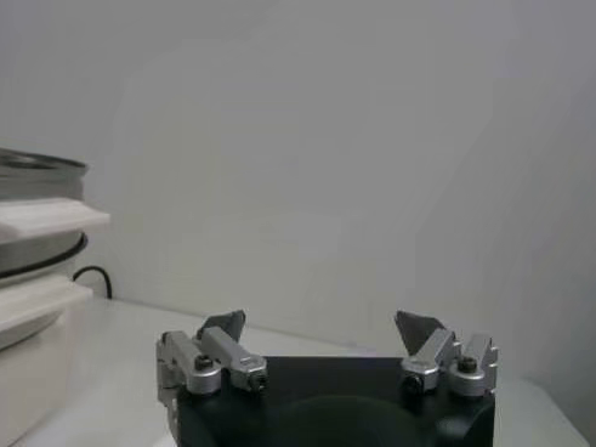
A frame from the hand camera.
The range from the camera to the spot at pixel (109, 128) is 0.59 metres.
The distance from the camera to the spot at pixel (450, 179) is 0.51 metres.
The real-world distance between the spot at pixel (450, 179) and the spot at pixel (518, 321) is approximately 0.21 metres.
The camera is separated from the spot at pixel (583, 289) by 0.50 metres.
